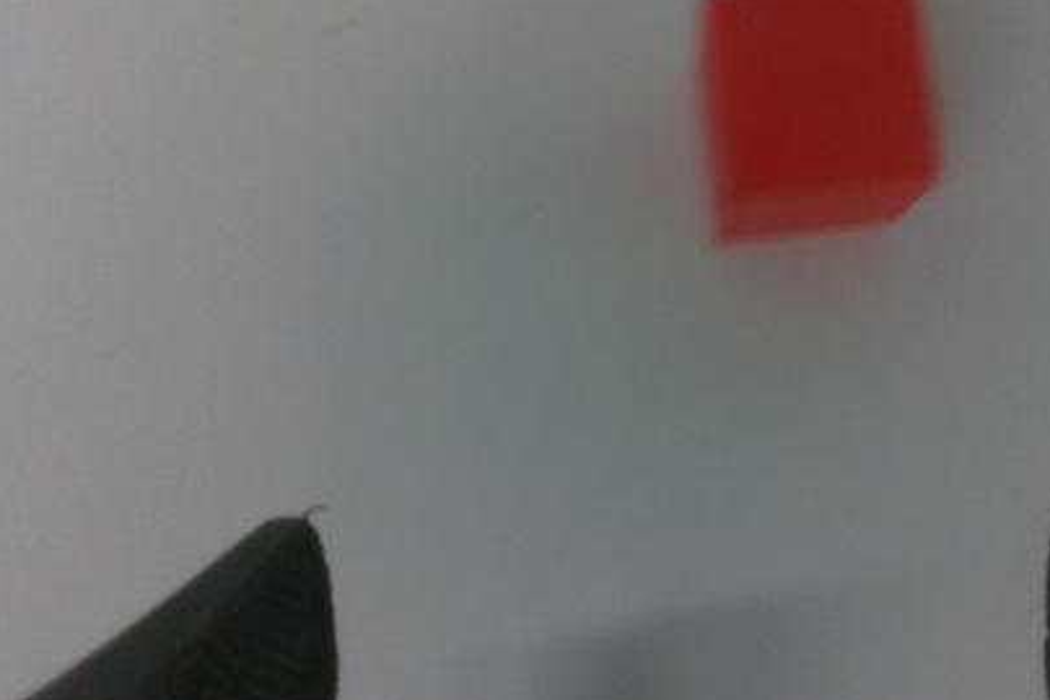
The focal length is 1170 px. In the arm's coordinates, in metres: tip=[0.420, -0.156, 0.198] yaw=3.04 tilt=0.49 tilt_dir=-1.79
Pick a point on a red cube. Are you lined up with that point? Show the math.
Red cube: at (817, 53)
Where the gripper would land: (635, 501)
Gap right in the image ≈ 0.042 m
Gap up in the image ≈ 0.100 m
Image right, in the arm's axes = (cos(yaw), sin(yaw)) = (cos(3.04), sin(3.04)) = (-0.995, 0.101)
Image up, in the arm's axes = (-sin(yaw), cos(yaw)) = (-0.101, -0.995)
Move = gap right · image right + gap up · image up = 0.042 · (-0.995, 0.101) + 0.100 · (-0.101, -0.995) = (-0.052, -0.095) m
Target = tip + move = (0.420, -0.156) + (-0.052, -0.095) = (0.368, -0.251) m
Length of the move = √((-0.052)² + (-0.095)²) = 0.108 m
Lined up (within 0.02 m)? 0.108 ≥ 0.02, so no
